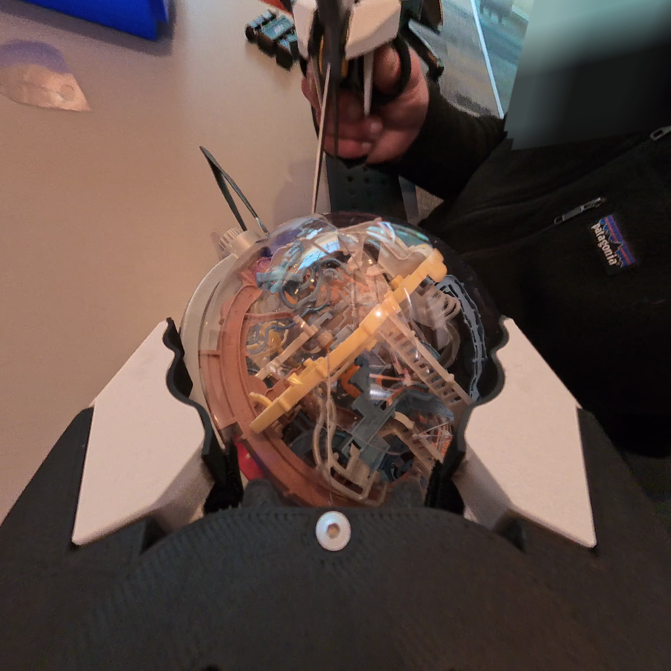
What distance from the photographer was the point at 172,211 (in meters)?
0.295

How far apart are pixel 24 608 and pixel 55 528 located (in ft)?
0.039

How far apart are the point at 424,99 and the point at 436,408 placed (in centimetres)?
29.5

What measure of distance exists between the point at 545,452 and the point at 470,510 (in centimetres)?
2.2

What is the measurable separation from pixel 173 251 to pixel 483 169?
0.381 m

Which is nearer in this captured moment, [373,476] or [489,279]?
[373,476]

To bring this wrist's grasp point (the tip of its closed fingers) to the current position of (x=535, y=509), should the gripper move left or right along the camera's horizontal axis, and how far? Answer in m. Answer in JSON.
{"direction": "right", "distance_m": 0.040}

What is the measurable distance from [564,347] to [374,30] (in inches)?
10.63

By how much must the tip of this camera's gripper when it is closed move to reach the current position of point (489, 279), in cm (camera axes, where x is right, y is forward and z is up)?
(16.1, 14.3, 4.4)

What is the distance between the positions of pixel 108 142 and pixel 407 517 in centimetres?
42.1

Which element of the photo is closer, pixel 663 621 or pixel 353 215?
pixel 663 621

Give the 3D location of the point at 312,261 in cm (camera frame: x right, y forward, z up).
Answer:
(-1.1, 13.8, 3.6)

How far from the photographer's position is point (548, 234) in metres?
0.268

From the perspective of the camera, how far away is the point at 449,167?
0.364 meters

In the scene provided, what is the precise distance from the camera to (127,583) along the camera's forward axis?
0.043 meters

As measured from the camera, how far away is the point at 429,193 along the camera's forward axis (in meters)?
0.427

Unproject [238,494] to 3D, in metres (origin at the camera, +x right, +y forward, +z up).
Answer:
(-0.040, 0.116, -0.066)

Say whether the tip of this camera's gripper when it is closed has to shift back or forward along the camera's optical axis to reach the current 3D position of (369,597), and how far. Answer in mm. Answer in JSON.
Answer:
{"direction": "back", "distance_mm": 110}

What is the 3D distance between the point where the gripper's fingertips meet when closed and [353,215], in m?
0.051

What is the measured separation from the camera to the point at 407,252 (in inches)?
5.42

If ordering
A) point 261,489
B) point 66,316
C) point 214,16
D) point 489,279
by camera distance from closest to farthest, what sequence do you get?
point 261,489 → point 66,316 → point 489,279 → point 214,16

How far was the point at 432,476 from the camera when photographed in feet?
0.392

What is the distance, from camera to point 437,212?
40.3 cm

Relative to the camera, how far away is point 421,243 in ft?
0.473

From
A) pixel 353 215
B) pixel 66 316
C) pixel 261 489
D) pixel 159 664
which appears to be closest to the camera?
pixel 159 664

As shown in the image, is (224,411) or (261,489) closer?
(261,489)

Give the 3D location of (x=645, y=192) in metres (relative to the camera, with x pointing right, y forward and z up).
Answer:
(0.251, 0.228, 0.116)
